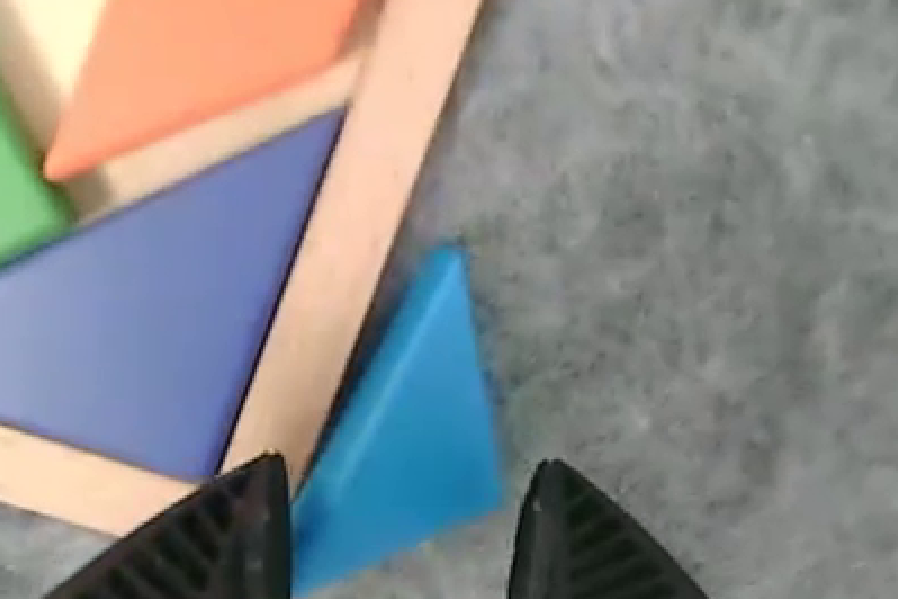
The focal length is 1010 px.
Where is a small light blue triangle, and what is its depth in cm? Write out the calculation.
Location: (401, 435)
Endpoints: (346, 406), (501, 488)
Apparent size = sqrt((501 - 346)^2 + (488 - 406)^2) = 175 px
Real size: about 2.2 cm
Distance = focal length * real size / apparent size = 1010 * 2.2 / 175 = 12.7 cm
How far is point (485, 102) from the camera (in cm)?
12.3
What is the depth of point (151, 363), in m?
0.121
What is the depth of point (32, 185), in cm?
11.5
